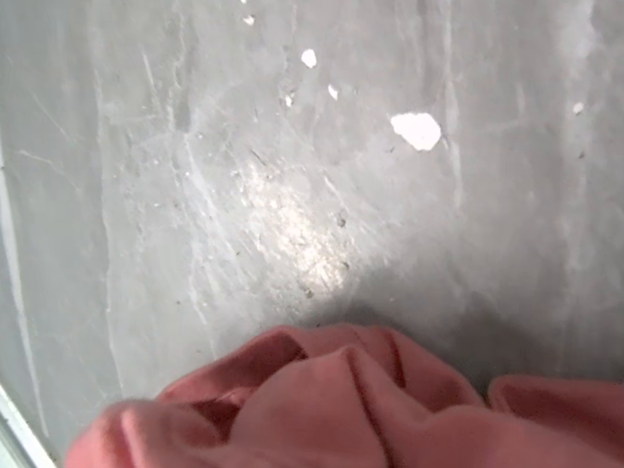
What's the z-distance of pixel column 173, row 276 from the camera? approximately 16.4 centimeters
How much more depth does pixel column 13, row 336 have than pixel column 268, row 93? approximately 6.3 centimeters
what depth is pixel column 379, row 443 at approximately 8.6 centimeters
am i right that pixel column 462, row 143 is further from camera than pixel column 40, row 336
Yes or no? no
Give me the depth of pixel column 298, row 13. approximately 13.5 centimeters
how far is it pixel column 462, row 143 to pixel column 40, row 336 approximately 17.7 centimeters
